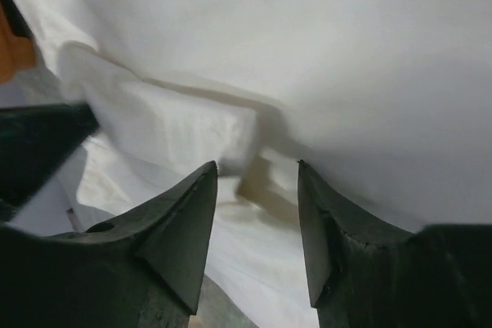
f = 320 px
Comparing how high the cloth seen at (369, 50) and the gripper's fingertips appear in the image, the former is higher.
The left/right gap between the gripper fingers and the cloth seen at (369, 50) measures 4.0 centimeters right.
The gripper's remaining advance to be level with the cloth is 0.9 centimeters.
